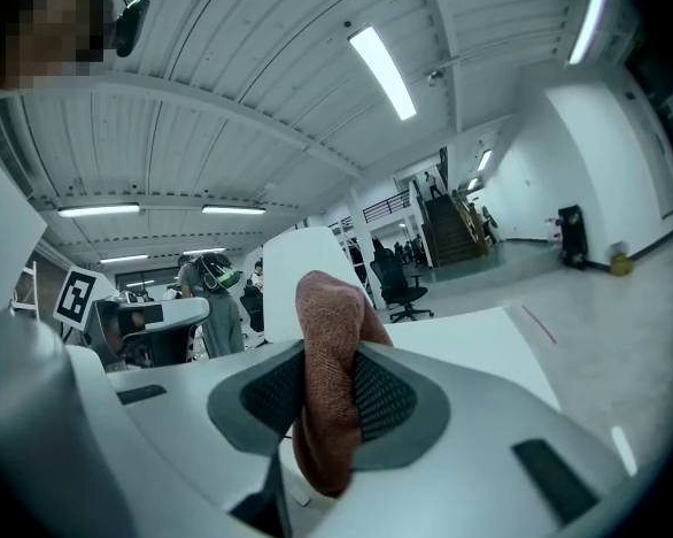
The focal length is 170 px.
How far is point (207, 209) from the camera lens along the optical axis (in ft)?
7.566

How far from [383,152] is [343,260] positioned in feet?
11.229

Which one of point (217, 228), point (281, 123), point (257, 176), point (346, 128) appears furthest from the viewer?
point (217, 228)

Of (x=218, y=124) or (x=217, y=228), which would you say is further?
(x=217, y=228)

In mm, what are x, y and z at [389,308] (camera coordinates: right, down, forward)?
(1039, 777, 3289)

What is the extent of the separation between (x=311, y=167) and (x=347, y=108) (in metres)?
1.279

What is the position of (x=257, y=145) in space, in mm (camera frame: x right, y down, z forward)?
(-1059, -1663, 1888)

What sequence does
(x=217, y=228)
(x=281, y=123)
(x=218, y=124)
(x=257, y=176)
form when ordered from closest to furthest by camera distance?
1. (x=218, y=124)
2. (x=281, y=123)
3. (x=257, y=176)
4. (x=217, y=228)

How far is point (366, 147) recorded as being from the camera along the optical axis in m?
2.589

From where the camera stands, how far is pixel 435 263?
176.56 inches

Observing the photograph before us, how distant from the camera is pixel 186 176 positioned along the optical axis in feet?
6.089

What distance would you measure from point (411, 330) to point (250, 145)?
2.652 meters

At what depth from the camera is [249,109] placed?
4.155 feet

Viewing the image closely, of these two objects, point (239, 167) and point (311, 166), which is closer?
point (239, 167)

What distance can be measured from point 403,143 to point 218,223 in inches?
175.54

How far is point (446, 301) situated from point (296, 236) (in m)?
3.000

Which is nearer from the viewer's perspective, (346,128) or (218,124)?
(218,124)

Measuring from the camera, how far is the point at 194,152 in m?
1.533

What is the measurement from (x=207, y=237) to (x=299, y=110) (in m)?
4.198

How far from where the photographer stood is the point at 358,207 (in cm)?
357.3

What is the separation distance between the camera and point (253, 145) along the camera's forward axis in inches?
73.18

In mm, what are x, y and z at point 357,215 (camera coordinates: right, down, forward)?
(455, -1129, 3551)

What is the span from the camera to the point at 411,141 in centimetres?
259.4
